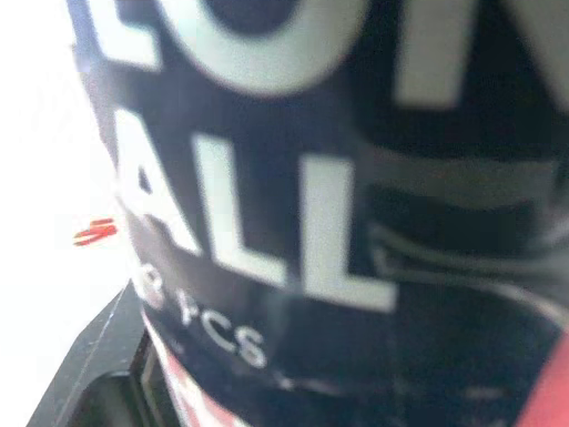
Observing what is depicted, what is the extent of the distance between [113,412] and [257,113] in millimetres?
50

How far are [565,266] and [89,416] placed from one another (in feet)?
0.224

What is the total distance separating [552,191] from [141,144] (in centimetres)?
5.1

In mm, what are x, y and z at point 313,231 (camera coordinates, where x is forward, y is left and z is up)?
(54, -4, -2)

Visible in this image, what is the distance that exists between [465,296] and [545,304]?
0.011m

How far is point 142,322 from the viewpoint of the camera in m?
0.072

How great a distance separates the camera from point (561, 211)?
0.049 metres

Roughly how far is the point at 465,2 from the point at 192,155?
0.035 metres

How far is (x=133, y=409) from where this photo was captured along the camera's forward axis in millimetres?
67

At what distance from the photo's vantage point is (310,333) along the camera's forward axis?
61 mm

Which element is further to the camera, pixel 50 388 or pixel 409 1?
pixel 50 388

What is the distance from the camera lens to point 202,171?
55 millimetres

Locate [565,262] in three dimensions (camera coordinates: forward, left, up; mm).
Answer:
(53, -35, -6)

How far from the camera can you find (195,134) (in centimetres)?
5.3

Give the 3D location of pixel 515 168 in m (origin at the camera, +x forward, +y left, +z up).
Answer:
(0.047, -0.026, 0.005)

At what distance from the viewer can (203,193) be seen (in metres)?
0.057

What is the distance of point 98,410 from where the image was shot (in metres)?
0.065

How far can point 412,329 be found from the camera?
0.185 feet

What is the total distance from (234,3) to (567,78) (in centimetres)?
3.7
